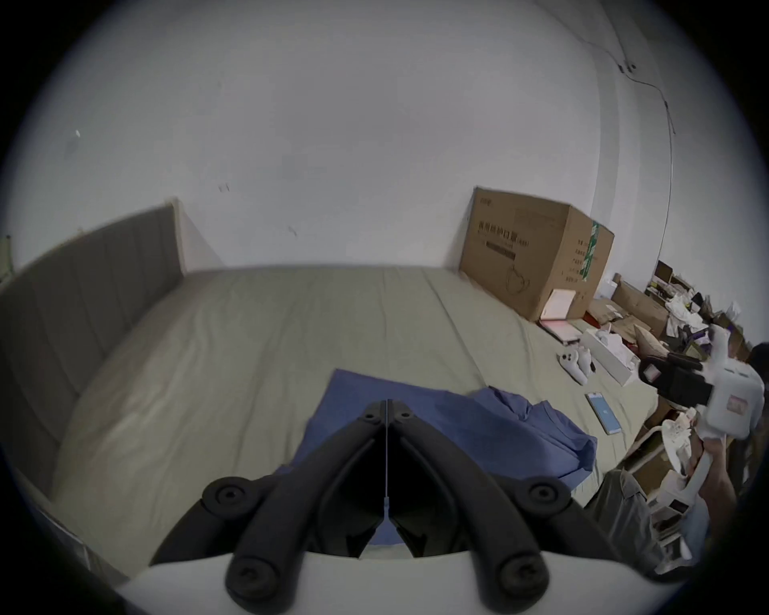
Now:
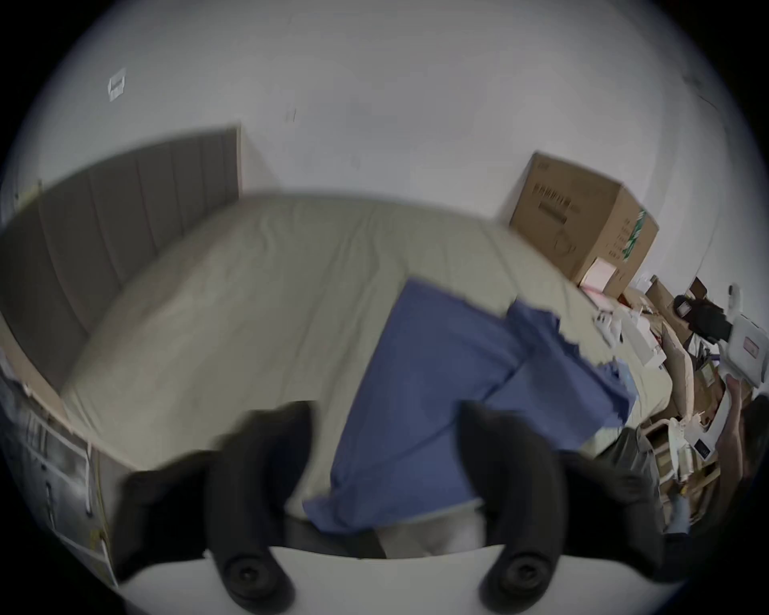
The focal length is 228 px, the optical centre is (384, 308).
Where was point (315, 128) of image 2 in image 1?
[248, 199]
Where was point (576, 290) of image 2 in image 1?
[536, 329]
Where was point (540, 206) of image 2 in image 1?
[488, 243]
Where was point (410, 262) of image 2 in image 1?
[343, 351]
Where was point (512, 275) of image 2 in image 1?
[461, 337]
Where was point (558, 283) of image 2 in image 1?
[516, 328]
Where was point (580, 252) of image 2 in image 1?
[535, 286]
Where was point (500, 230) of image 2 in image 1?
[449, 277]
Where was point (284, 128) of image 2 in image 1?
[219, 202]
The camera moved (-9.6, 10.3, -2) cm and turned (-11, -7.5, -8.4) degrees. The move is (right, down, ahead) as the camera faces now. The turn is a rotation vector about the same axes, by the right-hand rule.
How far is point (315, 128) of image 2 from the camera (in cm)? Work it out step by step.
In image 1: (248, 199)
Lens distortion: too large to triangulate
Depth ≈ 78.8 cm
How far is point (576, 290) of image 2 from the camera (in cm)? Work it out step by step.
In image 1: (536, 329)
Lens distortion: too large to triangulate
Depth ≈ 69.3 cm
